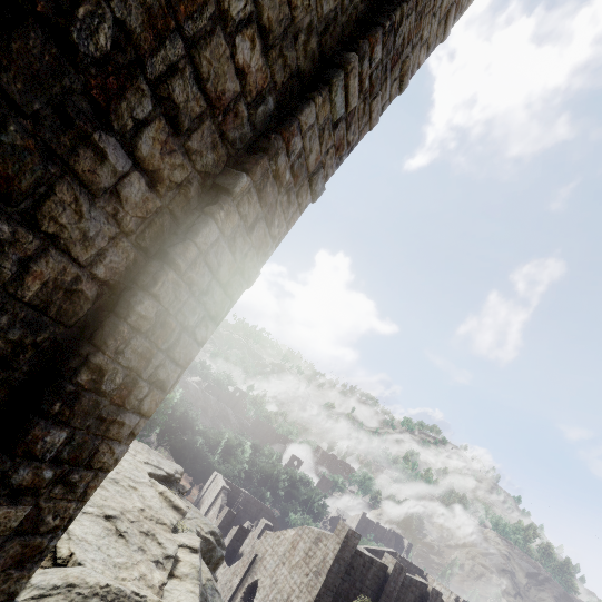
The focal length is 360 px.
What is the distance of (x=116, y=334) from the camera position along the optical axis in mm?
3138

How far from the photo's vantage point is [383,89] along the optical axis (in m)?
5.66

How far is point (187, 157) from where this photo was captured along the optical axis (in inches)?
135

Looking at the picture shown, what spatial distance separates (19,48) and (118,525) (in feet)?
29.9

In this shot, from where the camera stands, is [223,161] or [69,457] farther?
[223,161]

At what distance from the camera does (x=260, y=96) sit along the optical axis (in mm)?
3947

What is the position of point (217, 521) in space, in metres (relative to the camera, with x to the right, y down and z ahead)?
(-9.73, 25.45, 39.99)

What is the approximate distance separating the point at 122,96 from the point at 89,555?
772 cm

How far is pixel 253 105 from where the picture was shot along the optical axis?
3.90m

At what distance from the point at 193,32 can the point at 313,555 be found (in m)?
31.6

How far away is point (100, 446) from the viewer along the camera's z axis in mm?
3496

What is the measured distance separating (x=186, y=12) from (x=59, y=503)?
14.7 feet

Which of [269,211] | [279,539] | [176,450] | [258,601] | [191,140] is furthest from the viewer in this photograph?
[176,450]

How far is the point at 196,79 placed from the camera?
3187 mm

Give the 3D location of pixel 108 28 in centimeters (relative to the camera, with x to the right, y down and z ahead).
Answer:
(-132, -185, 245)

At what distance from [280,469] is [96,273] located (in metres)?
84.3

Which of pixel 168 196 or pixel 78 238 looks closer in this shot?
pixel 78 238

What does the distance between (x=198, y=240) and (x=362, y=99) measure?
3.42 m

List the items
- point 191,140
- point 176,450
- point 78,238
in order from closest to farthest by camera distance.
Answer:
1. point 78,238
2. point 191,140
3. point 176,450

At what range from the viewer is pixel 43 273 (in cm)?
268

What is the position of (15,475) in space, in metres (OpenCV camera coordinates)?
(-2.34, 1.42, 2.79)

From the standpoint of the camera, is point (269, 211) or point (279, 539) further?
point (279, 539)

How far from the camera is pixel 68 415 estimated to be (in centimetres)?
302
